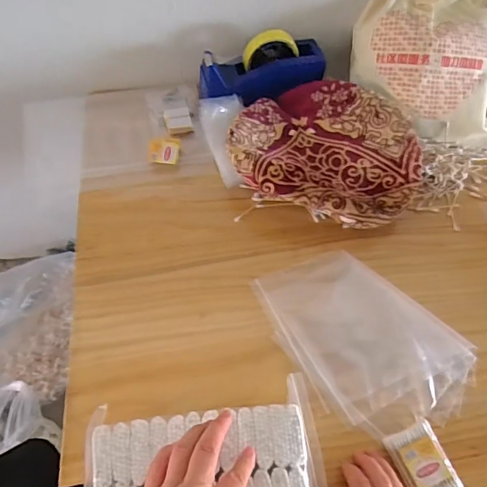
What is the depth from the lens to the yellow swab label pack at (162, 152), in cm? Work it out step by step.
Opposite edges: (149, 151), (179, 151)
True size across the view ~ 4.9 cm
Size in pixels = 179 - 149 = 30 px
Focal length ~ 440 px
Depth = focal length * true size / size in pixels = 440 * 4.9 / 30 = 71.9 cm
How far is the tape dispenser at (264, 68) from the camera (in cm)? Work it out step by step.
Opposite edges: (199, 83), (326, 62)
True size across the view ~ 21.3 cm
Size in pixels = sqrt((326 - 199)**2 + (83 - 62)**2) = 129 px
Depth = focal length * true size / size in pixels = 440 * 21.3 / 129 = 72.7 cm
